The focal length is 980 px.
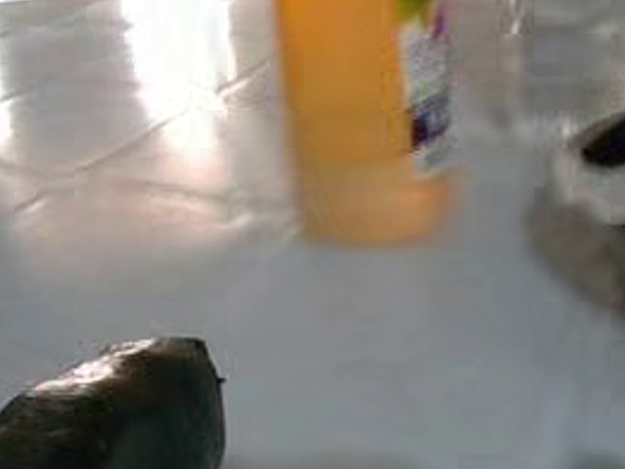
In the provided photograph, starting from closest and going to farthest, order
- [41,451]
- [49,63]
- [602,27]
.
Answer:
[41,451] < [602,27] < [49,63]

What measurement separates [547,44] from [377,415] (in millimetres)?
181

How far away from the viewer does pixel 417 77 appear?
0.970ft

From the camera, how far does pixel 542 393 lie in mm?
233

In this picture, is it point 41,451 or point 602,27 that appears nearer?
point 41,451

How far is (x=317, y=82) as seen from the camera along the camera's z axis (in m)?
0.29

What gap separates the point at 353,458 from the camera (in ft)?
0.72

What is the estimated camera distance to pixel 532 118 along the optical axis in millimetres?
367

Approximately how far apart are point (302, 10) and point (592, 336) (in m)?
0.12

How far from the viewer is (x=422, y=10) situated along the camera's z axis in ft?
0.94

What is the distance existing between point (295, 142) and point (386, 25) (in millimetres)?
47

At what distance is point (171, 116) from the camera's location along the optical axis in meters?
0.47

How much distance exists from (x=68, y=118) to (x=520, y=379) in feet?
1.01

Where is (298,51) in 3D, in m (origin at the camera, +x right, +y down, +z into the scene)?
(-0.003, -0.053, 0.291)

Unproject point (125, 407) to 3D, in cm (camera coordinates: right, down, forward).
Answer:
(-1.5, 1.4, 8.2)

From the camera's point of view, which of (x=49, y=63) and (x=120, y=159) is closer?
(x=120, y=159)

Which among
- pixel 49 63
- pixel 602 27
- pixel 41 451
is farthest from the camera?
pixel 49 63

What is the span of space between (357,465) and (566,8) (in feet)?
0.68

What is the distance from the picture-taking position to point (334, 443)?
0.740ft

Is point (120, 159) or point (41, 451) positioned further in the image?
point (120, 159)

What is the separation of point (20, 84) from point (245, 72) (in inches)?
4.66

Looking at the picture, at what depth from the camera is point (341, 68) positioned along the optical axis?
29.2 centimetres

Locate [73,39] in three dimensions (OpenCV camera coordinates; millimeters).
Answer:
(-141, -116, 626)
